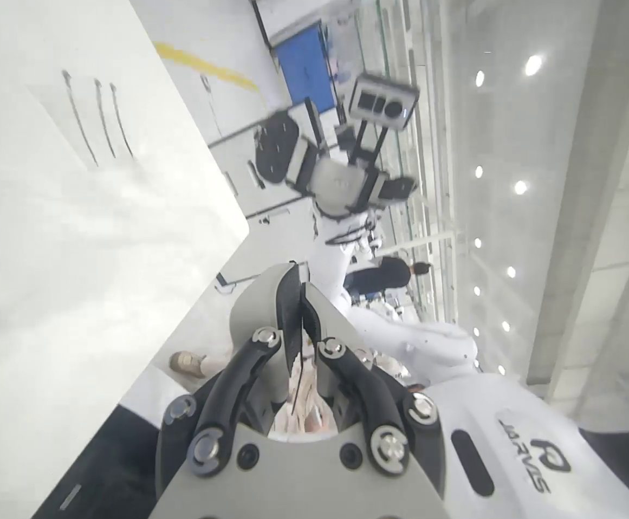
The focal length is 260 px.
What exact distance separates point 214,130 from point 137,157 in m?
1.89

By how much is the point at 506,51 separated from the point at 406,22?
63.32 inches

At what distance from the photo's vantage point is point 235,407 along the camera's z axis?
0.220 ft

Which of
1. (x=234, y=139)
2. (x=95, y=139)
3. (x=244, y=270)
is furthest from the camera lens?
(x=244, y=270)

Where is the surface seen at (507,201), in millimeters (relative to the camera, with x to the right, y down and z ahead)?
(2723, -802, 3689)

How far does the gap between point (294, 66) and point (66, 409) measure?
4995 millimetres

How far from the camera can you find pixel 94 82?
0.36 m

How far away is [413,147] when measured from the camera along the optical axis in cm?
471.4

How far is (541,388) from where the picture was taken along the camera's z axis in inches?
145.51

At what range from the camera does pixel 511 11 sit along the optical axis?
2980mm

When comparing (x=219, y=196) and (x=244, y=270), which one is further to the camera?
(x=244, y=270)

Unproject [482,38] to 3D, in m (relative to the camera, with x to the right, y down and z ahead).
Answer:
(2.118, -2.791, 3.409)

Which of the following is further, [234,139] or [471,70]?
[471,70]

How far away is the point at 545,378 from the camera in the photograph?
3.68m

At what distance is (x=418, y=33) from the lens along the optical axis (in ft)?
13.21

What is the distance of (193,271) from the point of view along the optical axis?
1.407 ft

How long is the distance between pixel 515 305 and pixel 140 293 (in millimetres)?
5039

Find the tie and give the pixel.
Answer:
(295, 397)
